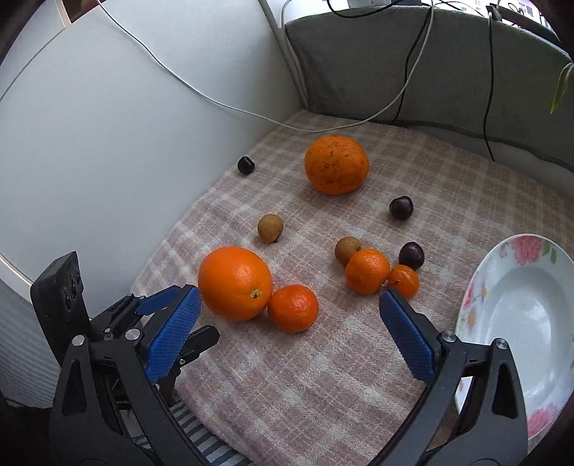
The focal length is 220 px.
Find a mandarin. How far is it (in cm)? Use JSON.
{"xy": [292, 308], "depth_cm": 15.6}
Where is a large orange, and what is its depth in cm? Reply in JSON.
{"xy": [235, 283], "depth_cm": 15.6}
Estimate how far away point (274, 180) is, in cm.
30.8
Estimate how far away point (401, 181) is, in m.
0.228
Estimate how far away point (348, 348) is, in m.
0.149
